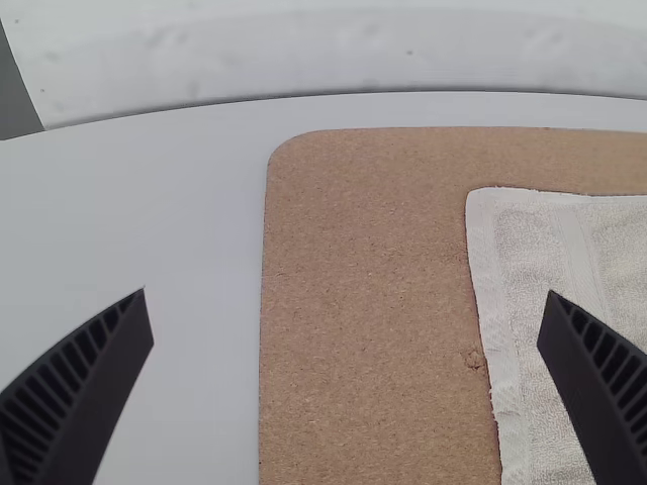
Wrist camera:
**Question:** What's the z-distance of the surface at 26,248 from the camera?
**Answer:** 13.9 in

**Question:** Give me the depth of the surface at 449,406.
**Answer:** 11.3 in

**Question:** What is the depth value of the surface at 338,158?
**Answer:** 15.5 in

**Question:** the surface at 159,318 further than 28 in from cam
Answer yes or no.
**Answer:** No

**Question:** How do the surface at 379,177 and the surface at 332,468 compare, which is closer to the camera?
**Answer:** The surface at 332,468

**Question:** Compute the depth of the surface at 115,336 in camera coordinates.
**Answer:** 4.1 in

